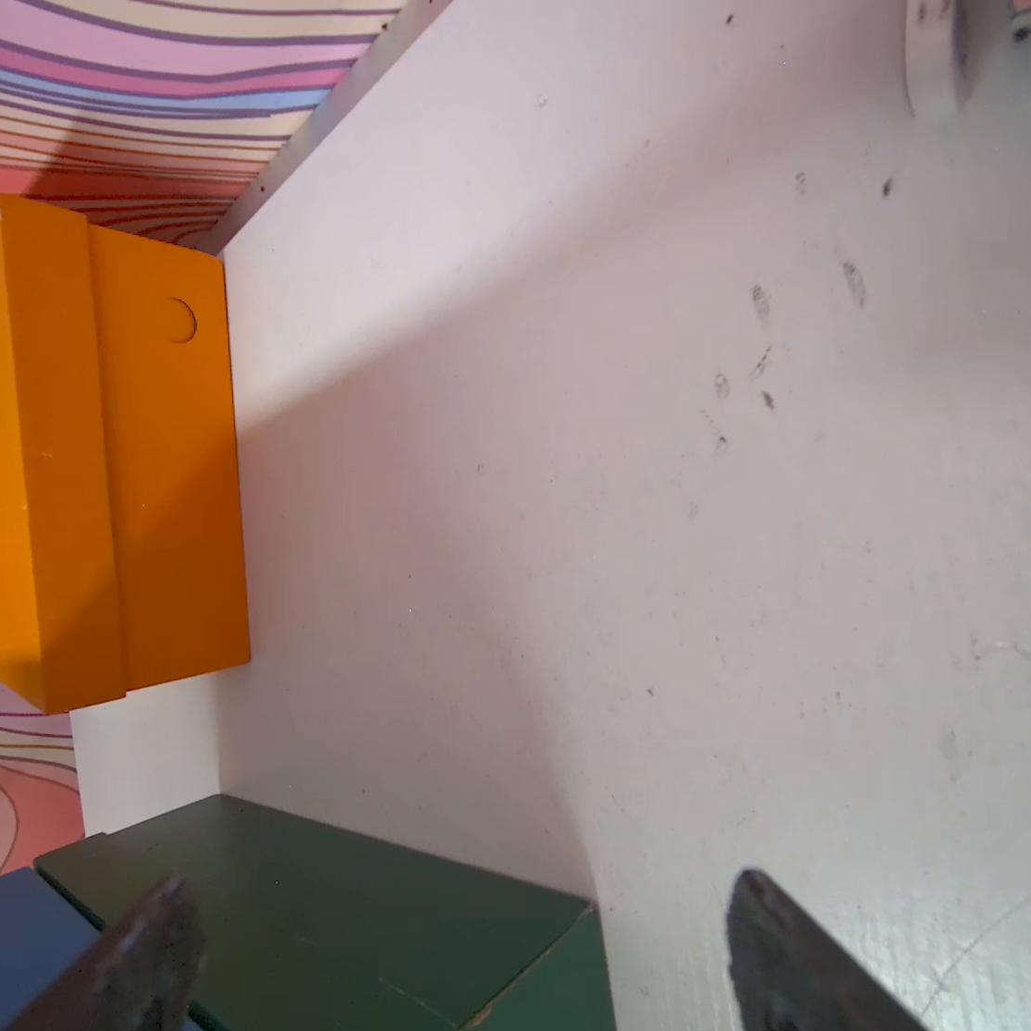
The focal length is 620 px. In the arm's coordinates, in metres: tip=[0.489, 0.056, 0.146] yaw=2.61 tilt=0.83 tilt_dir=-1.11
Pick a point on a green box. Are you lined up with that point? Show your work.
Green box: at (400, 976)
Going straight down, the gripper lands at: (764, 718)
Gap right in the image ≈ -0.091 m
Gap up in the image ≈ -0.086 m
Image right, in the arm's axes = (cos(yaw), sin(yaw)) = (cos(2.61), sin(2.61)) = (-0.862, 0.507)
Image up, in the arm's axes = (-sin(yaw), cos(yaw)) = (-0.507, -0.862)
Move = gap right × image right + gap up × image up = -0.091 × (-0.862, 0.507) + (-0.086) × (-0.507, -0.862) = (0.122, 0.028) m
Goal = tip + move = (0.489, 0.056) + (0.122, 0.028) = (0.611, 0.084) m
Length of the move = √(0.122² + 0.028²) = 0.125 m
Lined up (within 0.02 m)? 0.125 ≥ 0.02, so no
